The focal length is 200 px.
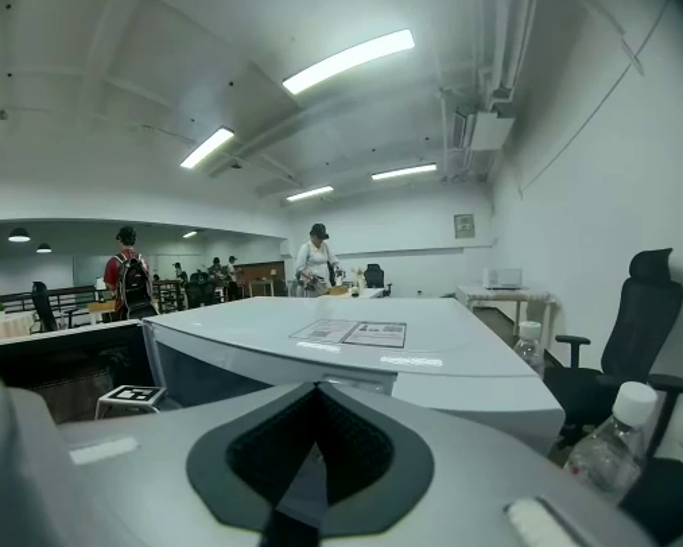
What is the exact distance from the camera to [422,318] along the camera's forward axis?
0.223 m

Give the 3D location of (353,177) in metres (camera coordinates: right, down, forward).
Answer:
(0.321, -2.340, 4.752)

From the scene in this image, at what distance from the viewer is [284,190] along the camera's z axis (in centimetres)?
504.2

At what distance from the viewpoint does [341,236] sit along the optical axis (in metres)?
5.586

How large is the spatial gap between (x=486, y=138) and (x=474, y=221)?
235.5 centimetres

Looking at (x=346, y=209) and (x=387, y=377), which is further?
(x=346, y=209)

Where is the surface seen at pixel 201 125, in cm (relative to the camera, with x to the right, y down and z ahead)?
(-232.7, -260.3, 261.5)

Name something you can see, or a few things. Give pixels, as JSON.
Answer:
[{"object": "bottle", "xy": [610, 441]}]

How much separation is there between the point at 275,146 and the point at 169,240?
394.0 centimetres

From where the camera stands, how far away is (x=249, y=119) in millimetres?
2755

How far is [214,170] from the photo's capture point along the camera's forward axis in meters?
3.817

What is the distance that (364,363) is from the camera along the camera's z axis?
12.0cm

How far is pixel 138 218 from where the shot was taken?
8.624ft

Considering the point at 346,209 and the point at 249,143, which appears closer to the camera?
the point at 249,143

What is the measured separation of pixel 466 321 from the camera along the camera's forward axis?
0.200 meters

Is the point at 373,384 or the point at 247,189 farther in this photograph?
the point at 247,189

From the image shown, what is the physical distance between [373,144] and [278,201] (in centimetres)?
328.1

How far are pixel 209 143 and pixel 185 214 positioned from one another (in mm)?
2043
